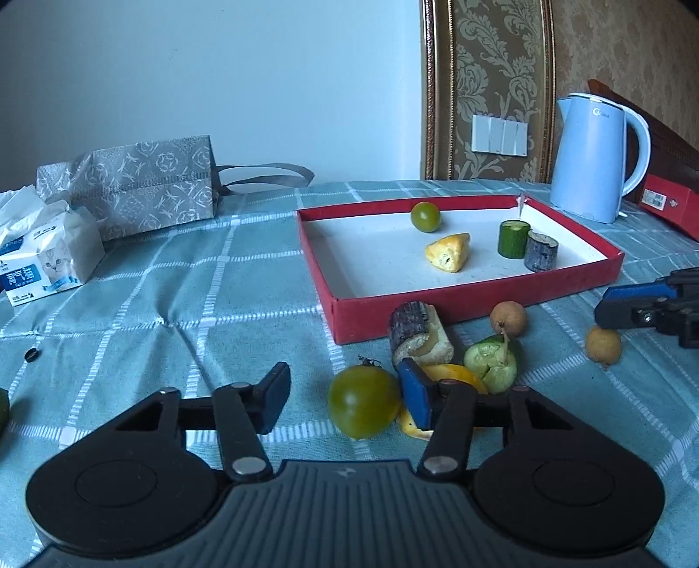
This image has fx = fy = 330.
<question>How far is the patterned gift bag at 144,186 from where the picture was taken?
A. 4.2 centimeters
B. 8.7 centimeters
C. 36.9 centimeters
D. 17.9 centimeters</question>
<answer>C</answer>
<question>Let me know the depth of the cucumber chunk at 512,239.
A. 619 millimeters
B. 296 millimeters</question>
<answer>B</answer>
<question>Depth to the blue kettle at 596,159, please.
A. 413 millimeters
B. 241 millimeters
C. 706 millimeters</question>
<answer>A</answer>
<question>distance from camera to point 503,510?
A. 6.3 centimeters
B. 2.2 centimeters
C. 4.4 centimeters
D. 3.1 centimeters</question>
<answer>C</answer>
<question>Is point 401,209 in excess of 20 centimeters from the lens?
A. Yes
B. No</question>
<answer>A</answer>
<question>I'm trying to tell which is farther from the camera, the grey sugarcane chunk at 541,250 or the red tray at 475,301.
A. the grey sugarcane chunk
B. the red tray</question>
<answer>A</answer>
